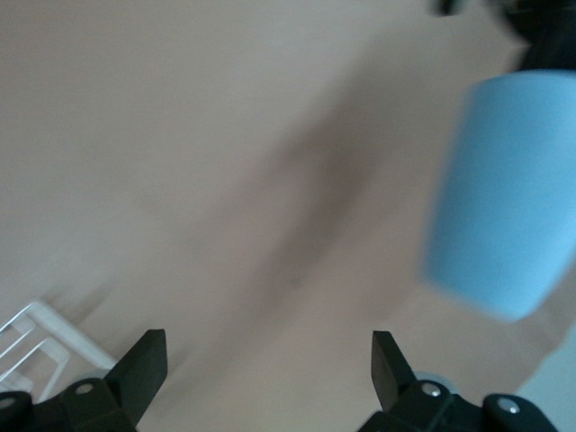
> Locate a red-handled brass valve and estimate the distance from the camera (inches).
I don't see any red-handled brass valve in this image.
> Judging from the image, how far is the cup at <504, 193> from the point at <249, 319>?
17.5 inches
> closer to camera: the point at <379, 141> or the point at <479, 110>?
the point at <479, 110>
